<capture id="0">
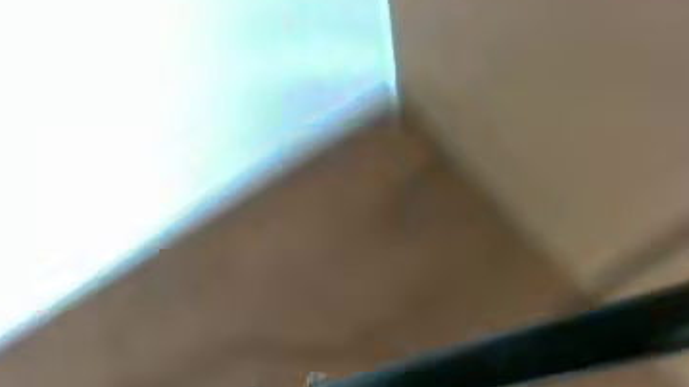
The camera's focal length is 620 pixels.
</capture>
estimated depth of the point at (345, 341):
0.400 m
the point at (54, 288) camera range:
0.429 m
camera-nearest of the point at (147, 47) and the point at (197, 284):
the point at (147, 47)
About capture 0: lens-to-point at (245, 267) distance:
0.436 m
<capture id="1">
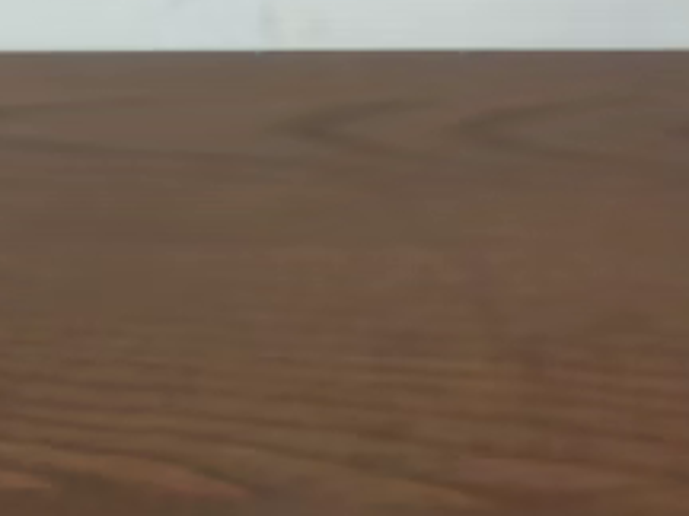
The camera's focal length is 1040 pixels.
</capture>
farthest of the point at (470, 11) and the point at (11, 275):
the point at (470, 11)
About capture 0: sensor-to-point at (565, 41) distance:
0.285 m
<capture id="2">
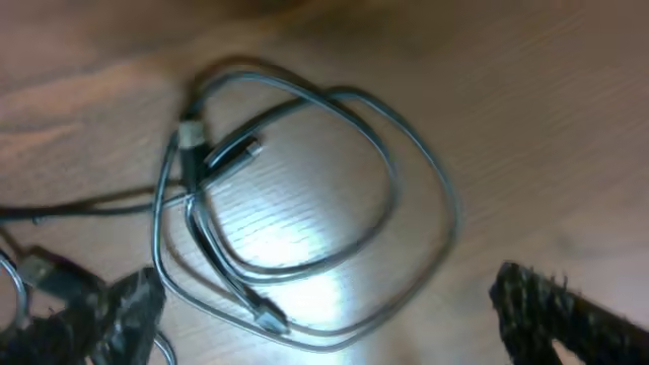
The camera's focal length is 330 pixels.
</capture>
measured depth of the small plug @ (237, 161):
0.178 m
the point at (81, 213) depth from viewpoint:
0.174 m
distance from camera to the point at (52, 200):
0.170 m
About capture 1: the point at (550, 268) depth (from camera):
0.430 m
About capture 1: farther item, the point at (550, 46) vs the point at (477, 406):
the point at (550, 46)
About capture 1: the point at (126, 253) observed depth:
0.438 m
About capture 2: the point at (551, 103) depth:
0.197 m
